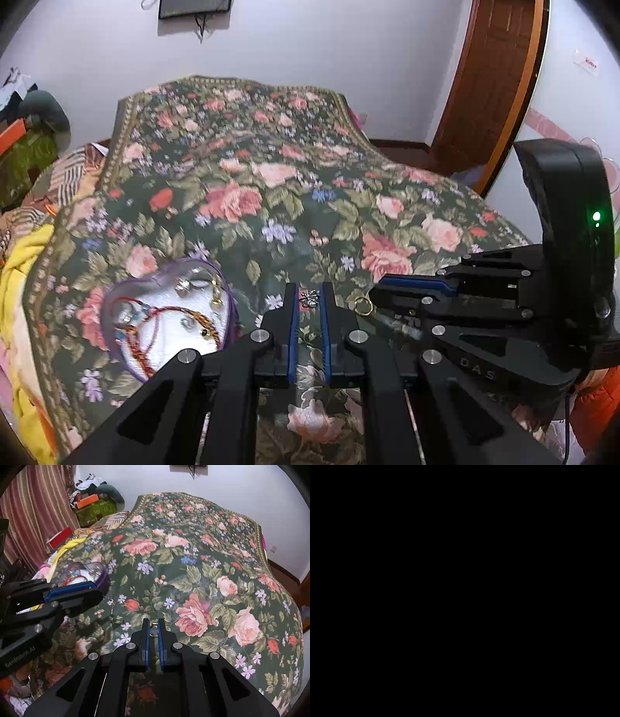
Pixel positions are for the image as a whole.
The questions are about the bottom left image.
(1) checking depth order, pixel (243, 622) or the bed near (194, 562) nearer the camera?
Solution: Pixel (243, 622).
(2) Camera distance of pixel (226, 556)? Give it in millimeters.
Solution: 198 mm.
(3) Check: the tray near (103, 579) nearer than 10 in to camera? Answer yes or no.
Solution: Yes.
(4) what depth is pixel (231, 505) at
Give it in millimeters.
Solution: 817 mm.
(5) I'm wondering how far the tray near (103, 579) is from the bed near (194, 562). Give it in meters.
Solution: 0.145 m.
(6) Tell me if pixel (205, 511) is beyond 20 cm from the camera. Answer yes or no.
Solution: Yes.
